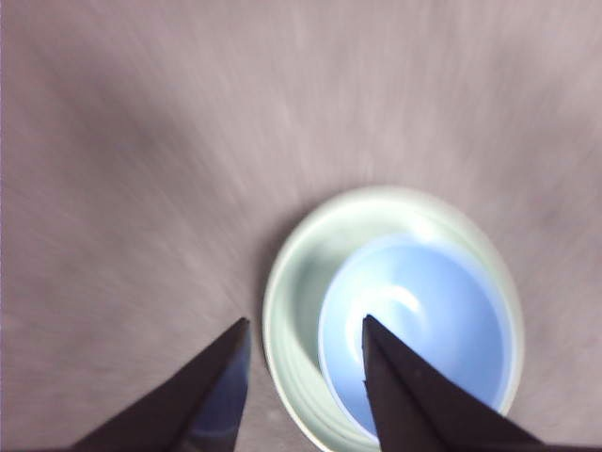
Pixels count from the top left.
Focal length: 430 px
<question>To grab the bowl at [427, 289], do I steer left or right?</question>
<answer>right</answer>
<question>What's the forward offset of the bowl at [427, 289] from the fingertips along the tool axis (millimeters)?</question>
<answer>193</answer>
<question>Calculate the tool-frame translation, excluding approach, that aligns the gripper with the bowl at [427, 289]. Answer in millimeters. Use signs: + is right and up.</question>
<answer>[93, -94]</answer>
